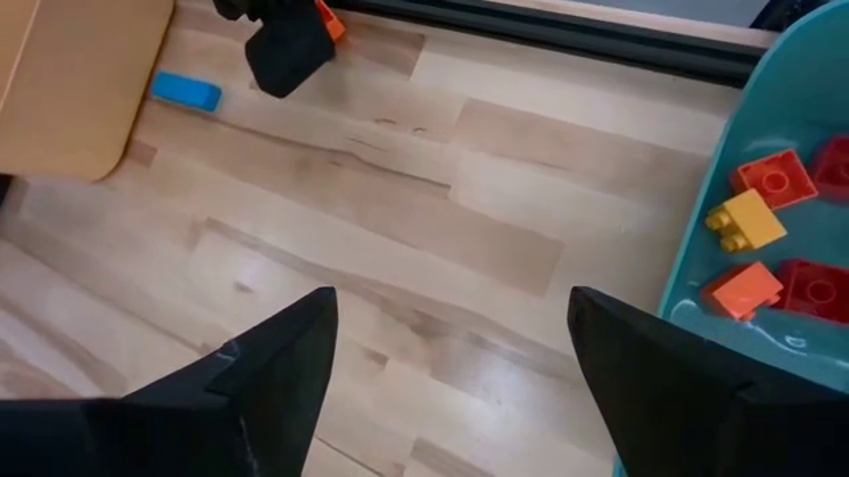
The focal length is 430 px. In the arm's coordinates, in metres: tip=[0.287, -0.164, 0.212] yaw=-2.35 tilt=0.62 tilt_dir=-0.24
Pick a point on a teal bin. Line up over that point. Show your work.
Teal bin: pixel (791, 114)
Spot straight below the gripper: (543, 307)
Gap right in the image ≈ 0.153 m
Gap up in the image ≈ 0.114 m
Image right, in the arm's axes = (cos(yaw), sin(yaw)) = (cos(-2.35), sin(-2.35)) = (-0.703, -0.711)
Image up, in the arm's axes = (-sin(yaw), cos(yaw)) = (0.711, -0.703)
Move = gap right × image right + gap up × image up = 0.153 × (-0.703, -0.711) + 0.114 × (0.711, -0.703) = (-0.027, -0.189) m
Target = tip + move = (0.287, -0.164) + (-0.027, -0.189) = (0.260, -0.353) m
Length of the move = √((-0.027)² + (-0.189)²) = 0.191 m
Lined up to begin with (within 0.02 m)? 0.191 ≥ 0.02, so no
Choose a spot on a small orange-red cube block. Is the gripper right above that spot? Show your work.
Small orange-red cube block: pixel (744, 290)
Spot straight below the gripper: (543, 307)
Gap right in the image ≈ 0.117 m
Gap up in the image ≈ 0.009 m
Image right, in the arm's axes = (cos(yaw), sin(yaw)) = (cos(-2.35), sin(-2.35)) = (-0.703, -0.711)
Image up, in the arm's axes = (-sin(yaw), cos(yaw)) = (0.711, -0.703)
Move = gap right × image right + gap up × image up = 0.117 × (-0.703, -0.711) + 0.009 × (0.711, -0.703) = (-0.076, -0.090) m
Target = tip + move = (0.287, -0.164) + (-0.076, -0.090) = (0.211, -0.254) m
Length of the move = √((-0.076)² + (-0.090)²) = 0.118 m
Lined up (within 0.02 m)? 0.118 ≥ 0.02, so no
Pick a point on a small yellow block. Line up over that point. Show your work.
Small yellow block: pixel (744, 220)
Spot straight below the gripper: (543, 307)
Gap right in the image ≈ 0.122 m
Gap up in the image ≈ 0.050 m
Image right, in the arm's axes = (cos(yaw), sin(yaw)) = (cos(-2.35), sin(-2.35)) = (-0.703, -0.711)
Image up, in the arm's axes = (-sin(yaw), cos(yaw)) = (0.711, -0.703)
Move = gap right × image right + gap up × image up = 0.122 × (-0.703, -0.711) + 0.050 × (0.711, -0.703) = (-0.050, -0.122) m
Target = tip + move = (0.287, -0.164) + (-0.050, -0.122) = (0.237, -0.286) m
Length of the move = √((-0.050)² + (-0.122)²) = 0.132 m
Lined up to begin with (within 0.02 m)? 0.132 ≥ 0.02, so no
